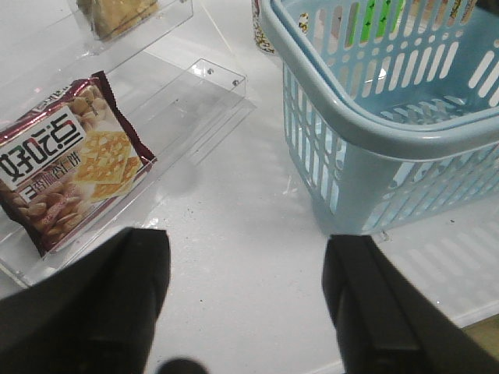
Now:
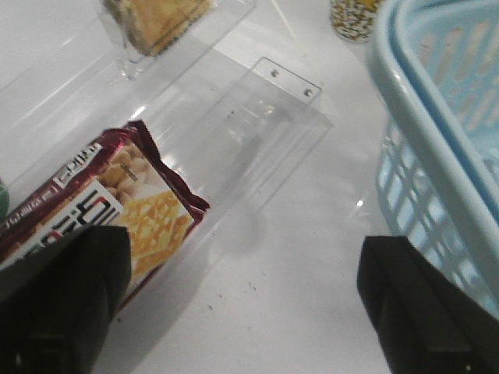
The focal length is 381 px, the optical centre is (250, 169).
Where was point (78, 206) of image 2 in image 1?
[52, 123]
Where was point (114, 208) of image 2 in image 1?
[79, 132]
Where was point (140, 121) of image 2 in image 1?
[102, 71]
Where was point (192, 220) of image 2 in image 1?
[142, 165]
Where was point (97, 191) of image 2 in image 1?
[66, 114]
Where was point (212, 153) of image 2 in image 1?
[160, 127]
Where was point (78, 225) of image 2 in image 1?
[51, 139]
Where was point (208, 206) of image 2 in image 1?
[155, 159]
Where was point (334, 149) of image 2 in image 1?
[256, 121]
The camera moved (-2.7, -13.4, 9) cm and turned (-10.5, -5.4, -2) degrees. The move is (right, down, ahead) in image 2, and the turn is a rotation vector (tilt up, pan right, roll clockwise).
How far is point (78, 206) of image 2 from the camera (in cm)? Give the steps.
In image 1: (52, 123)
Lens distortion: small
With the camera's turn undone = (52, 123) rotated by (10.5, 5.4, 2) degrees = (92, 47)
Shift in y = 47 - 206 = -159 px
Pixels from centre = 47 - 169 = -122 px
Depth = (focal length * move down - pixels from centre * move ahead) / shift = (381 * (-13.4) - (-122) * 9) / (-159) = (-5105.4 - (-1098)) / (-159) = -4007.4 / (-159) = 25.2 cm
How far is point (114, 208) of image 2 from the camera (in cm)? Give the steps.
In image 1: (79, 132)
Lens distortion: small
With the camera's turn undone = (79, 132) rotated by (10.5, 5.4, 2) degrees = (118, 57)
Shift in y = 57 - 208 = -151 px
Pixels from centre = 57 - 169 = -112 px
Depth = (focal length * move down - pixels from centre * move ahead) / shift = (381 * (-13.4) - (-112) * 9) / (-151) = (-5105.4 - (-1008)) / (-151) = -4097.4 / (-151) = 27.1 cm
